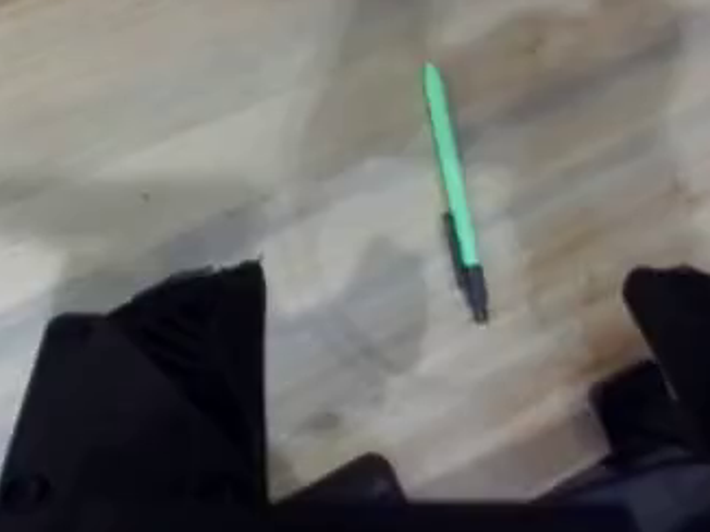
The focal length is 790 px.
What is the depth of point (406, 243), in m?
0.43
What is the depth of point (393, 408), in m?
0.43
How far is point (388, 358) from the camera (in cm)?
43.0
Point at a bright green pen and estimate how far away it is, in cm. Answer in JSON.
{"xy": [460, 236], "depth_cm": 43.3}
